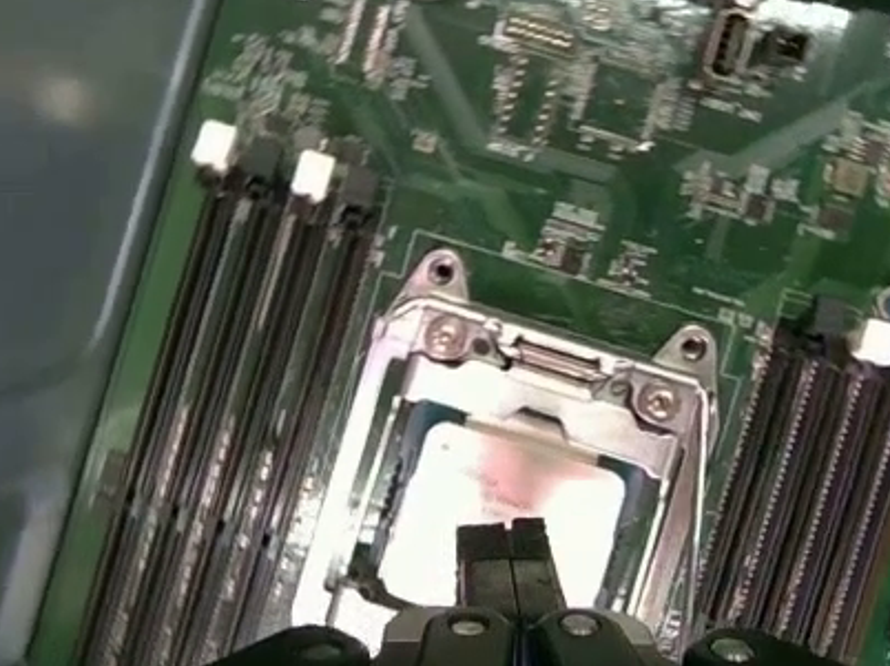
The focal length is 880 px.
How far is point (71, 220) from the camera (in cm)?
15.8
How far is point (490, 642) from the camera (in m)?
0.10
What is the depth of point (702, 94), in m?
0.19
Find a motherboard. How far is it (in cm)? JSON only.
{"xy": [598, 209], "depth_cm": 18.8}
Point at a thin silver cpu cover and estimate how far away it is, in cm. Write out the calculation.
Pixel: (485, 417)
Edges: (346, 428), (698, 531)
Span in the image = sqrt((698 - 346)^2 + (531 - 428)^2) = 367 px
Real span ≈ 7.8 cm
Distance from the camera = focal length * real span / span in the image = 880 * 7.8 / 367 = 18.7 cm
